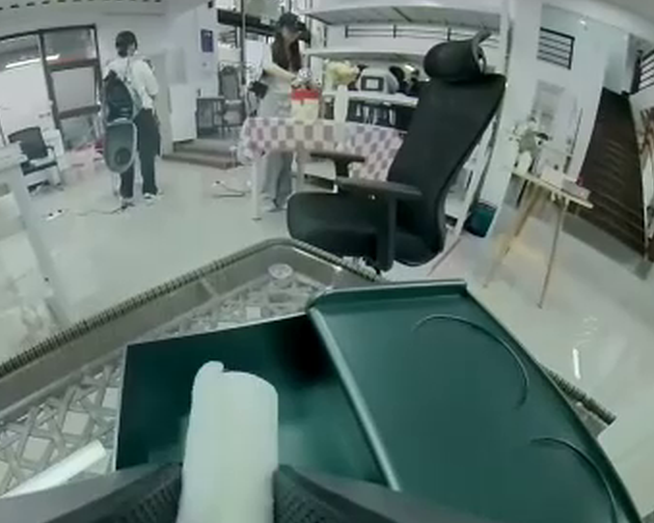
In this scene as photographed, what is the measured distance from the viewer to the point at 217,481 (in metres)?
0.069

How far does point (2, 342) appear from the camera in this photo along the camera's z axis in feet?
2.564

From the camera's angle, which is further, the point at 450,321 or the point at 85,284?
the point at 85,284

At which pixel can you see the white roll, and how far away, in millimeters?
(218, 473), 71 millimeters

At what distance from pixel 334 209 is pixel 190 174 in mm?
3029

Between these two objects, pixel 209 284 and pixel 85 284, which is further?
pixel 85 284

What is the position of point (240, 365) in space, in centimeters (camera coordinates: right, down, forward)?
(-5.9, 7.3, 19.0)

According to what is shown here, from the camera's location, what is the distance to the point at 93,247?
1.675 m

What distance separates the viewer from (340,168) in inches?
52.77

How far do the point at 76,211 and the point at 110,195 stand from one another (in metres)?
0.456

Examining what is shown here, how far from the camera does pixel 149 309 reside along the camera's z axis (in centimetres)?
27.0

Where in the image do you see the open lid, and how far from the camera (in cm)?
[475,408], 14.7 cm

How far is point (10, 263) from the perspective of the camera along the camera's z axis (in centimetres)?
136.2

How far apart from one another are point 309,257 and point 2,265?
2.476 meters

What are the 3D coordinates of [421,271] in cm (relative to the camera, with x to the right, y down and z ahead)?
(61.4, 5.1, 197.1)

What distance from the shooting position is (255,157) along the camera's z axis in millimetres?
2003

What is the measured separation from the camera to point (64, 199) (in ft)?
8.288

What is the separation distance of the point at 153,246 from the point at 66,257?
650 millimetres

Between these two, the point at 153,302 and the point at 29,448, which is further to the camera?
the point at 153,302

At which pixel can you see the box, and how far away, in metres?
(141, 396), 0.146 metres
